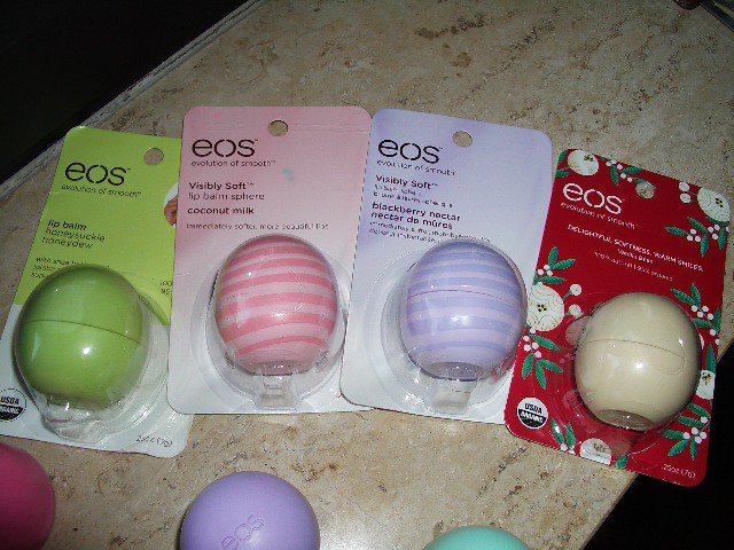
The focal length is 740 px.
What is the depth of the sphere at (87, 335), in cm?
23.8
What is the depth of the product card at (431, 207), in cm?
25.8
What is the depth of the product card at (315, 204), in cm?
25.3
